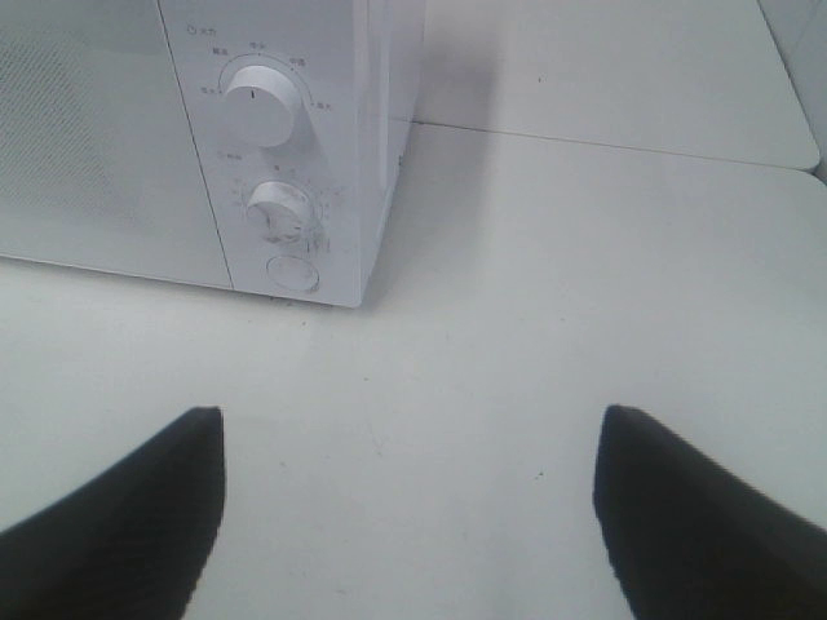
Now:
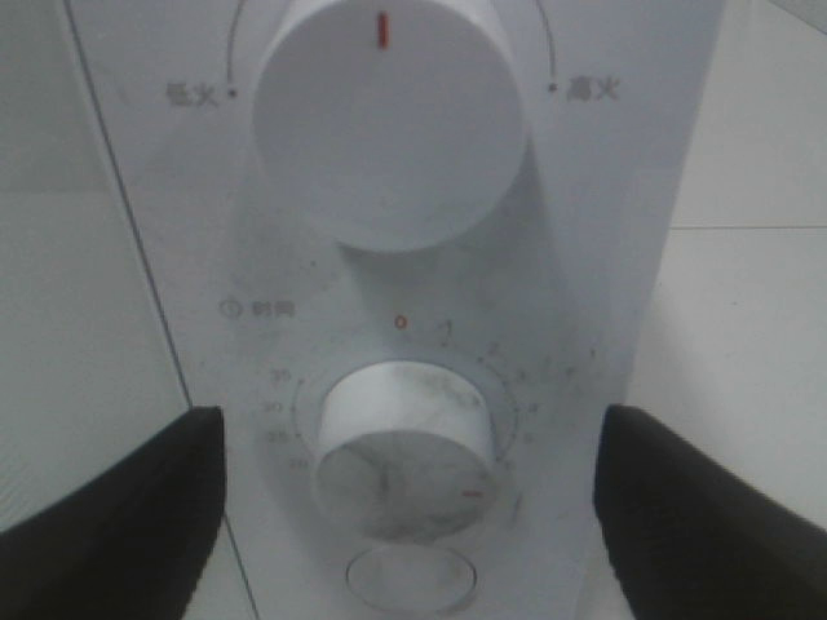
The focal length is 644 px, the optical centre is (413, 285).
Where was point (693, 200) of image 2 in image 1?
[552, 112]
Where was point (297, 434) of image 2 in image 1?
[244, 203]
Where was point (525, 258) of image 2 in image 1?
[314, 152]
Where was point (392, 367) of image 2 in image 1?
[274, 183]
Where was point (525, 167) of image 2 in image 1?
[309, 124]
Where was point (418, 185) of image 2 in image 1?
[266, 130]
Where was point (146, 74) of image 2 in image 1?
[196, 83]
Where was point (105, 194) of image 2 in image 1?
[181, 113]
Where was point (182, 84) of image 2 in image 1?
[206, 87]
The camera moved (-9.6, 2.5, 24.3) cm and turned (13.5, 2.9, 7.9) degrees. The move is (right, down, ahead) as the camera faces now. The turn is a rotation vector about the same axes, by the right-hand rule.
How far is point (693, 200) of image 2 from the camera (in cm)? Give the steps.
In image 1: (552, 112)
Lens distortion: small
Corrected for the turn = (552, 112) rotated by (-13.5, -2.9, -7.9) degrees = (500, 254)
Parallax in x = 500 - 693 = -193 px
Pixels from centre = 500 - 413 = 87 px
Depth = (focal length · move right - pixels from centre · move ahead) / parallax = (644 · (-9.6) - 87 · 24.3) / (-193) = (-6182.4 - 2114.1) / (-193) = -8296.5 / (-193) = 43.0 cm
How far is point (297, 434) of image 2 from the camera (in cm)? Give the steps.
In image 1: (244, 203)
Lens distortion: small
Corrected for the turn = (244, 203) rotated by (-13.5, -2.9, -7.9) degrees = (209, 382)
Parallax in x = 209 - 297 = -88 px
Pixels from centre = 209 - 413 = -204 px
Depth = (focal length · move right - pixels from centre · move ahead) / parallax = (644 · (-9.6) - (-204) · 24.3) / (-88) = (-6182.4 - (-4957.2)) / (-88) = -1225.2 / (-88) = 13.9 cm
